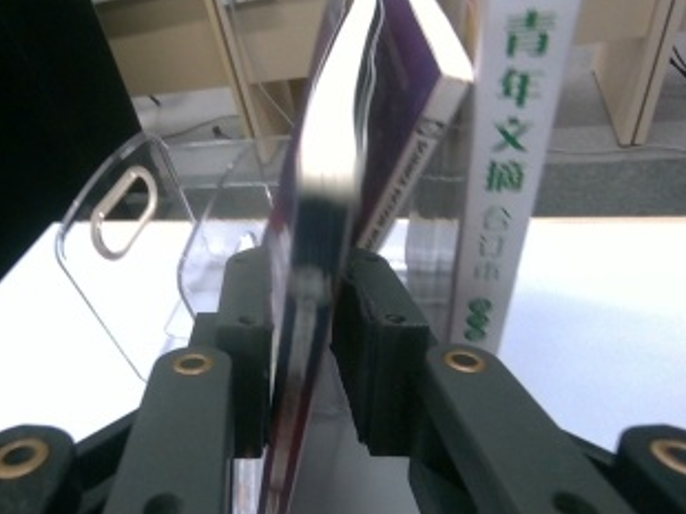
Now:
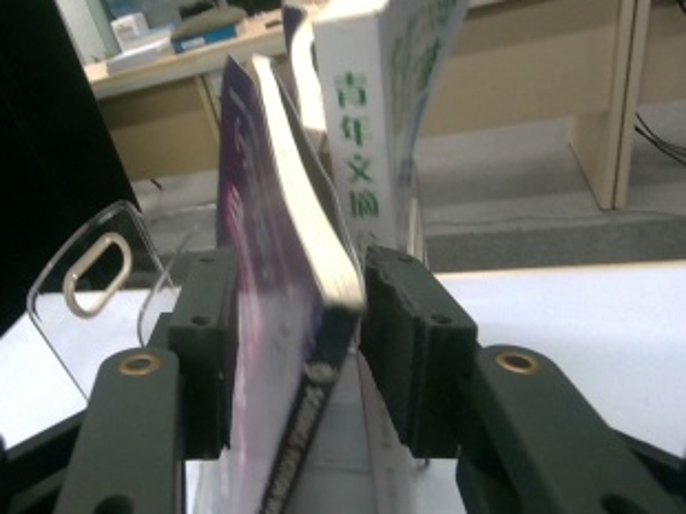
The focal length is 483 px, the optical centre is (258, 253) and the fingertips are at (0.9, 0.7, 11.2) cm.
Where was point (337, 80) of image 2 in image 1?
[513, 20]
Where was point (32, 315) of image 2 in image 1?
[59, 258]
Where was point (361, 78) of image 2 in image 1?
[548, 20]
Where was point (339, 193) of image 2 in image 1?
[475, 163]
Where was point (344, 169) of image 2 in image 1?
[490, 134]
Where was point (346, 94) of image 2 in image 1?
[520, 39]
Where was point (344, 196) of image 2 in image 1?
[480, 166]
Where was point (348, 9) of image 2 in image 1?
out of view
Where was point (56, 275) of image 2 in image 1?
[82, 215]
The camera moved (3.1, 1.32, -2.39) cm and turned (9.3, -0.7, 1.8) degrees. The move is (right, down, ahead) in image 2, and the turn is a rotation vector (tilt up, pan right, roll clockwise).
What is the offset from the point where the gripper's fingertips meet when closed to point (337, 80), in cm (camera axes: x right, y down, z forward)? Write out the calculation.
Same point in image 1: (513, 20)
Lens distortion: small
Corrected for the turn = (513, 20) rotated by (-9.3, 0.7, -1.8) degrees = (499, 102)
Parallax in x = 499 − 337 = 162 px
Pixels from centre = 499 − 258 = 241 px
Depth = (focal length × move right − pixels from centre × move ahead) ÷ parallax = (483 × 3.1 − 241 × (-2.39)) ÷ 162 = (1497.3 − (-575.99)) ÷ 162 = 2073.29 ÷ 162 = 12.8 cm
Right of the camera = (x − centre x) × depth ÷ focal length = (337 − 258) × 12.8 ÷ 483 = 2.1 cm
Down from the camera = (y − centre y) × depth ÷ focal length = (80 − 253) × 12.8 ÷ 483 = -4.6 cm
From the fingertips = (right, down, depth) − fingertips = (2.1, -4.6, 12.8) − (0.9, 0.7, 11.2) = (1.2, -5.3, 1.6) cm
Between the fingers? no
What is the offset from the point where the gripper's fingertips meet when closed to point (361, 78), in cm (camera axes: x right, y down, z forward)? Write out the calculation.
Same point in image 1: (548, 20)
Lens distortion: small
Corrected for the turn = (548, 20) rotated by (-9.3, 0.7, -1.8) degrees = (532, 101)
Parallax in x = 532 − 361 = 171 px
Pixels from centre = 532 − 258 = 274 px
Depth = (focal length × move right − pixels from centre × move ahead) ÷ parallax = (483 × 3.1 − 274 × (-2.39)) ÷ 171 = (1497.3 − (-654.86)) ÷ 171 = 2152.16 ÷ 171 = 12.6 cm
Right of the camera = (x − centre x) × depth ÷ focal length = (361 − 258) × 12.6 ÷ 483 = 2.7 cm
Down from the camera = (y − centre y) × depth ÷ focal length = (78 − 253) × 12.6 ÷ 483 = -4.6 cm
From the fingertips = (right, down, depth) − fingertips = (2.7, -4.6, 12.6) − (0.9, 0.7, 11.2) = (1.8, -5.3, 1.4) cm
Between the fingers? no
